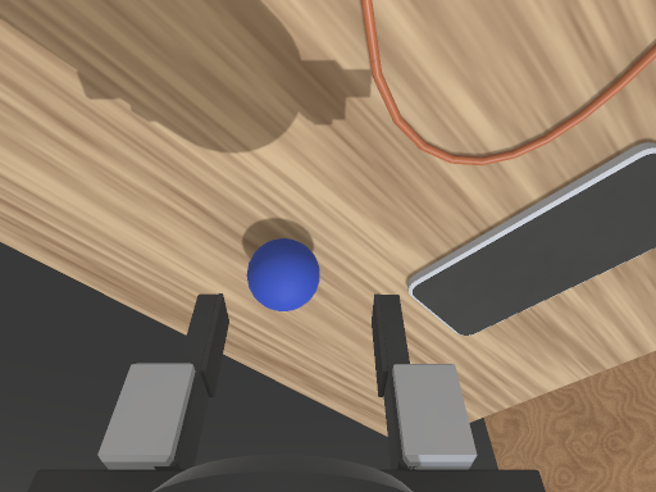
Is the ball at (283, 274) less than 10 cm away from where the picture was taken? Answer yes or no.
No
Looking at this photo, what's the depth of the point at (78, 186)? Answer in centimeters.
23 cm
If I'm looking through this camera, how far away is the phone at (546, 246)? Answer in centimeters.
25 cm
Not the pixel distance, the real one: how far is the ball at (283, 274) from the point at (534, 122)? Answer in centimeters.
14 cm
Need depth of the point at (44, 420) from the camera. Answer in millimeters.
2251 mm
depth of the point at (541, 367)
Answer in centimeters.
35 cm
